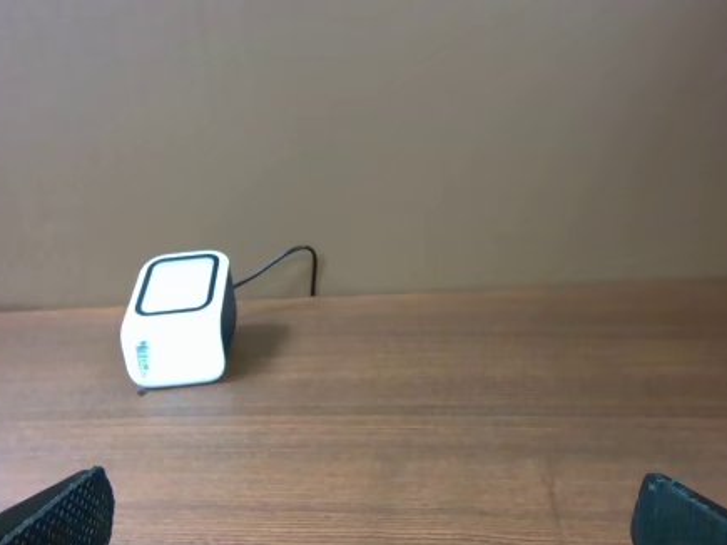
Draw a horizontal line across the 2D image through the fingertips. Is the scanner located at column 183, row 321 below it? No.
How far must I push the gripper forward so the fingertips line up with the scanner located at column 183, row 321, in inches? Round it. Along the gripper's pointing direction, the scanner located at column 183, row 321 lies ahead of the fingertips by 14 inches.
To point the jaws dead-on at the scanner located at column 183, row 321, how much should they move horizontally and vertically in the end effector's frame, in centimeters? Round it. The sideways and vertical offset from the gripper's axis to the scanner located at column 183, row 321 is 17 centimeters to the left and 14 centimeters down.
